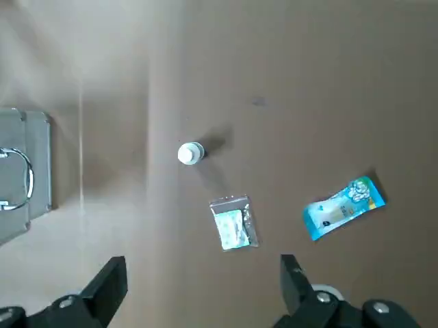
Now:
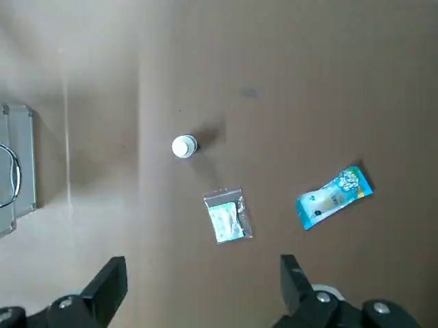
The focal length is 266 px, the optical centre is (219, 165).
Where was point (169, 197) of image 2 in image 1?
[176, 202]
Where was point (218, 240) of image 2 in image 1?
[224, 248]
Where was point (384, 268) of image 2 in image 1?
[397, 285]
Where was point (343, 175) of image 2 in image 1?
[353, 186]
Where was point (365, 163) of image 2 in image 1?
[378, 174]
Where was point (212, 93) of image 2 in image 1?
[220, 100]
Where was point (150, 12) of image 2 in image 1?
[161, 22]
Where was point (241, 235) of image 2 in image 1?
[246, 243]
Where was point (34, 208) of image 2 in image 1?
[49, 209]
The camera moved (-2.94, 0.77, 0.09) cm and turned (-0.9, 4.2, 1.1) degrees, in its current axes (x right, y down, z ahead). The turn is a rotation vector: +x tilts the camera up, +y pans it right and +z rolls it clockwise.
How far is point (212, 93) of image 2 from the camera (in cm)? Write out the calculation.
In image 1: (220, 100)
Lens distortion: small
Corrected for the turn = (220, 100) rotated by (0.9, -4.2, -1.1) degrees = (199, 96)
Disparity in x = 199 - 212 = -13 px
Pixels from centre = 199 - 219 = -20 px
Depth = (focal length · move right - pixels from centre · move ahead) / disparity = (266 · (-2.94) - (-20) · 0.09) / (-13) = (-782.04 - (-1.8)) / (-13) = -780.24 / (-13) = 60.0 cm
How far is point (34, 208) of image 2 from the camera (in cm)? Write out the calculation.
In image 1: (49, 209)
Lens distortion: small
Corrected for the turn = (49, 209) rotated by (0.9, -4.2, -1.1) degrees = (22, 210)
Disparity in x = 22 - 34 = -12 px
Pixels from centre = 22 - 219 = -197 px
Depth = (focal length · move right - pixels from centre · move ahead) / disparity = (266 · (-2.94) - (-197) · 0.09) / (-12) = (-782.04 - (-17.73)) / (-12) = -764.31 / (-12) = 63.7 cm
